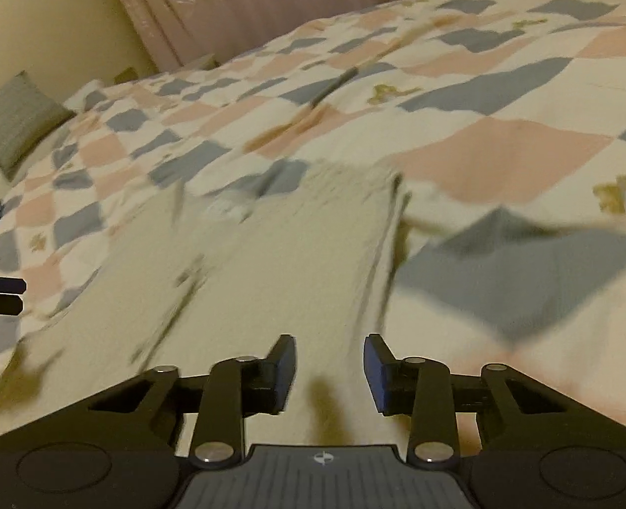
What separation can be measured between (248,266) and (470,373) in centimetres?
19.9

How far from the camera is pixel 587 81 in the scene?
27.4 cm

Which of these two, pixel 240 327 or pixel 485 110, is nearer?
pixel 240 327

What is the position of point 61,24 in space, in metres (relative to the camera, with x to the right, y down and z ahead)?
(-1.270, -1.152, 1.265)

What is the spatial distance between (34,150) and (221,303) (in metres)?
1.368

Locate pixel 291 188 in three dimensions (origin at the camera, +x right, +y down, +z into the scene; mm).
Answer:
(-23, -70, 389)

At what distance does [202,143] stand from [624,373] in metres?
0.642

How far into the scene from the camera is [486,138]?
1.025ft

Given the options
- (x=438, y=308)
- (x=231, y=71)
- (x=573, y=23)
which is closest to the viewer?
(x=438, y=308)

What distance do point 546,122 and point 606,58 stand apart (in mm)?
129

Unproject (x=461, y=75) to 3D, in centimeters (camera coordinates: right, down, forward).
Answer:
(19.6, -24.1, 42.8)

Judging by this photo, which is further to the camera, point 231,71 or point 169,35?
point 169,35

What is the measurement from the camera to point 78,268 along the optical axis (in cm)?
51.3

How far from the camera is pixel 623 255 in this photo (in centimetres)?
17.8

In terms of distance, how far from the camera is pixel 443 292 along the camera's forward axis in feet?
0.721

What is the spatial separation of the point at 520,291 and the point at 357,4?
64.90 inches

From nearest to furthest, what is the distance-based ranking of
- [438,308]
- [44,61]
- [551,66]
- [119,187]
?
[438,308]
[551,66]
[119,187]
[44,61]

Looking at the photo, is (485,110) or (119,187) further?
(119,187)

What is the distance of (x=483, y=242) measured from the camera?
24.5 cm

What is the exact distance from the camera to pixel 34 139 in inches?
43.05

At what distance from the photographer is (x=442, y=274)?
9.21 inches

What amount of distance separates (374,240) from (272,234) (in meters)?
0.106

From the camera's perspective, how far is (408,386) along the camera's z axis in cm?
9.4
